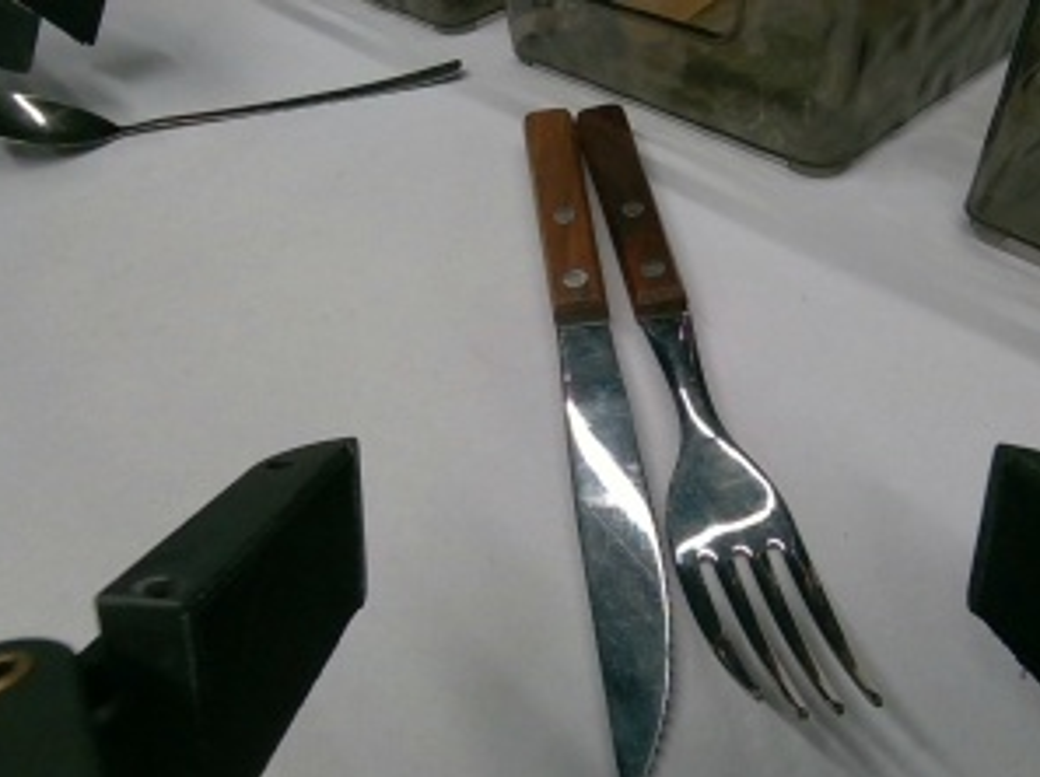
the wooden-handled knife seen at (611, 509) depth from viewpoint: 149 millimeters
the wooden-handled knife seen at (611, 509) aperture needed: 14 millimeters
